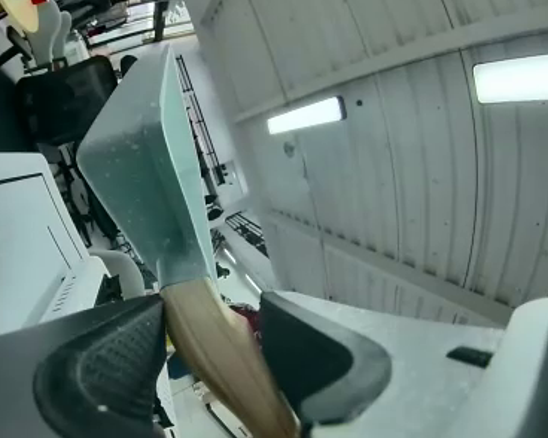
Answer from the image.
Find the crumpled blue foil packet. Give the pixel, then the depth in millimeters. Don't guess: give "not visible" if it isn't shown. not visible
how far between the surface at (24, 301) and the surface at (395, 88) The estimated distance from the surface at (395, 88) to the surface at (24, 301) is 2207 mm.
